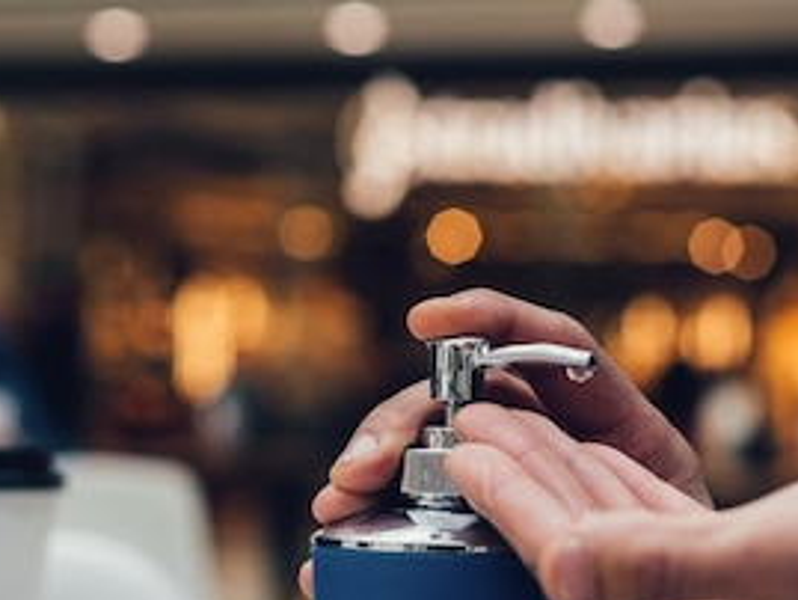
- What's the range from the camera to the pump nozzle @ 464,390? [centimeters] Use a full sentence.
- The pump nozzle @ 464,390 has a depth from the camera of 117.2 cm.
